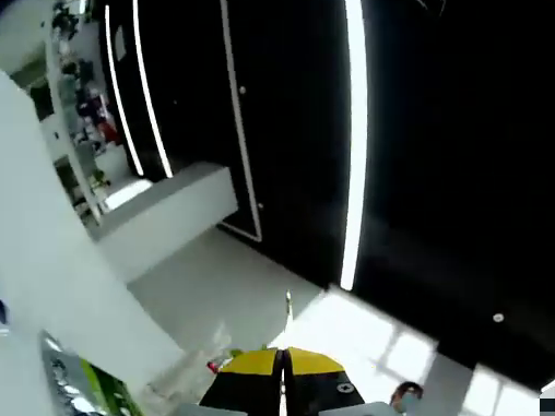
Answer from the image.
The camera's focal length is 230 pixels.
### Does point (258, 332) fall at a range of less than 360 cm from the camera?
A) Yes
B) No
A) Yes

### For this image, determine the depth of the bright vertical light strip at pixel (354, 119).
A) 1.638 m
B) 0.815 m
A) 1.638 m

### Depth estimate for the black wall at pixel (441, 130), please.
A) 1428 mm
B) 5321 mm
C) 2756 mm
A) 1428 mm

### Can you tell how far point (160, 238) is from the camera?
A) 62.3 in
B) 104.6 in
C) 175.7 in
B) 104.6 in

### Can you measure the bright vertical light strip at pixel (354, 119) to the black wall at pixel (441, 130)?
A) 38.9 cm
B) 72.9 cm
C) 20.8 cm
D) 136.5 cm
B) 72.9 cm

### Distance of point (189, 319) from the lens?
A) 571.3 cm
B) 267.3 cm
B) 267.3 cm

